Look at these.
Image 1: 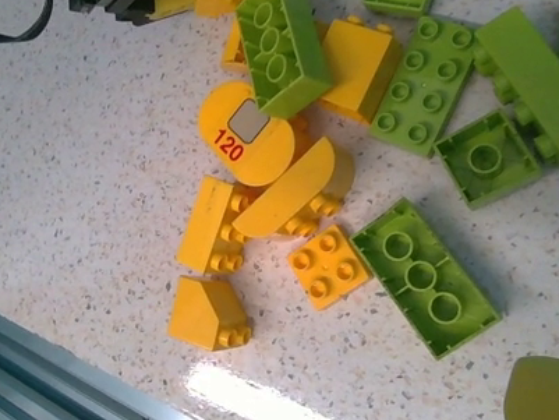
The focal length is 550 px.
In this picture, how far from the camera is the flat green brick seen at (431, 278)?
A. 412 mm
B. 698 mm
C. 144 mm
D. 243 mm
D. 243 mm
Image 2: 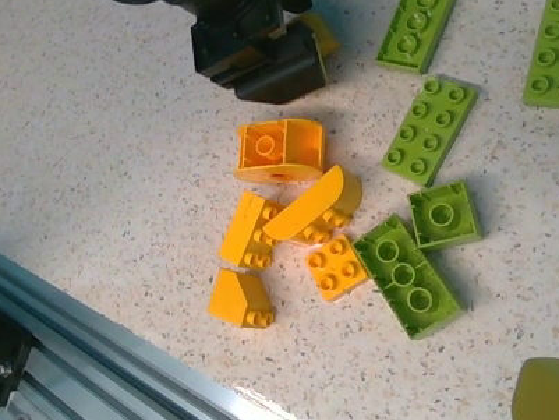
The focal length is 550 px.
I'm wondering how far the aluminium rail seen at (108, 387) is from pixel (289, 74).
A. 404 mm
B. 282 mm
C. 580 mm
B. 282 mm
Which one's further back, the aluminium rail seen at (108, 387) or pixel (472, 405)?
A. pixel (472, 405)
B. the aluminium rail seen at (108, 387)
B. the aluminium rail seen at (108, 387)
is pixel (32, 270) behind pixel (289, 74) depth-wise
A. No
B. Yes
B. Yes
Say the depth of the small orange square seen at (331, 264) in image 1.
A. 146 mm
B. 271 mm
B. 271 mm
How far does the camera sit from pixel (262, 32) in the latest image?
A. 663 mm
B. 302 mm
B. 302 mm
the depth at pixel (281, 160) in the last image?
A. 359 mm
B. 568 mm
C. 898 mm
A. 359 mm
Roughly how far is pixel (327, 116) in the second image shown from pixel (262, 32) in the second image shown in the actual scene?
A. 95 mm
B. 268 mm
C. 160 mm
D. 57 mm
A. 95 mm
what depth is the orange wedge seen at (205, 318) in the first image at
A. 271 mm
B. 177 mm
A. 271 mm
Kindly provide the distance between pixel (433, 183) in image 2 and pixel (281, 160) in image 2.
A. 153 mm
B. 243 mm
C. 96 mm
C. 96 mm
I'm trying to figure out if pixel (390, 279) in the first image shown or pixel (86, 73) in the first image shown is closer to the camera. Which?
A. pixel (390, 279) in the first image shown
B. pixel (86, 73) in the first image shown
A. pixel (390, 279) in the first image shown
